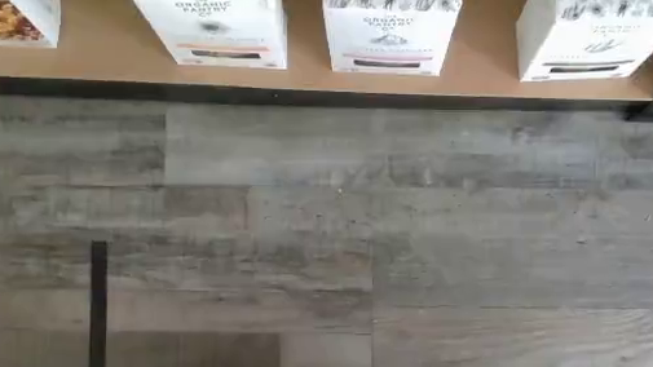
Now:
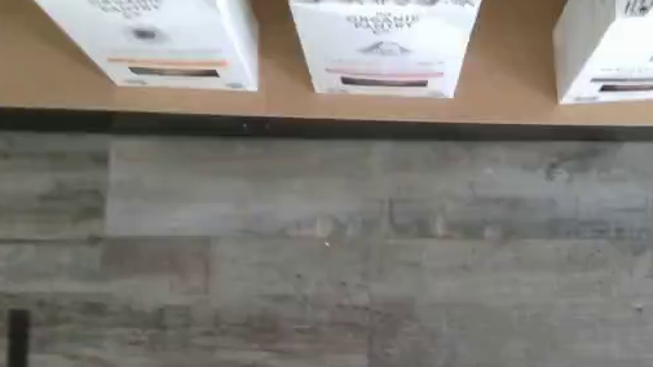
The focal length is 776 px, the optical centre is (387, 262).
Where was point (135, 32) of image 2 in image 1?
[203, 26]
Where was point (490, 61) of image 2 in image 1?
[468, 46]
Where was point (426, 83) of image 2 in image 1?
[418, 65]
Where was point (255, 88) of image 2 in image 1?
[284, 67]
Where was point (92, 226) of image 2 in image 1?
[154, 176]
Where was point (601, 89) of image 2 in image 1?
[551, 71]
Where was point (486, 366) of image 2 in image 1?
[464, 286]
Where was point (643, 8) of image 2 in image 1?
[575, 14]
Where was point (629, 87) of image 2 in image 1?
[571, 69]
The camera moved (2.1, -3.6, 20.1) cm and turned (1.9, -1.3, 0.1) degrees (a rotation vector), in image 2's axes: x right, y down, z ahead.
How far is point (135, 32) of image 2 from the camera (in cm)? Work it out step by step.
Match in image 1: (203, 26)
Lens distortion: small
Corrected for the turn = (203, 26) rotated by (-1.9, 1.3, -0.1) degrees = (223, 55)
Shift in x = 223 − 135 = 88 px
Pixels from centre = 223 − 387 = -164 px
Depth = (focal length × move right − pixels from centre × move ahead) / shift = (776 × 2.1 − (-164) × 20.1) / 88 = (1629.6 − (-3296.4)) / 88 = 4926 / 88 = 56.0 cm
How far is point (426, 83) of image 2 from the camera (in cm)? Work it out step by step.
Match in image 1: (418, 65)
Lens distortion: small
Corrected for the turn = (418, 65) rotated by (-1.9, 1.3, -0.1) degrees = (435, 92)
Shift in x = 435 − 426 = 9 px, too small to triangulate
Depth ≈ 63.4 cm
